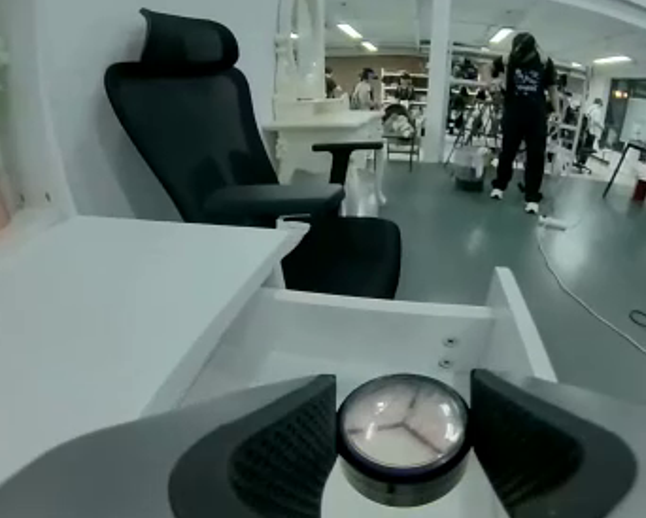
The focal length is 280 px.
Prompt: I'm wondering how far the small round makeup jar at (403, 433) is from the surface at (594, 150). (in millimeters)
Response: about 5149 mm

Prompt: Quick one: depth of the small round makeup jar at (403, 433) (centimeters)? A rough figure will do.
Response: about 8 cm

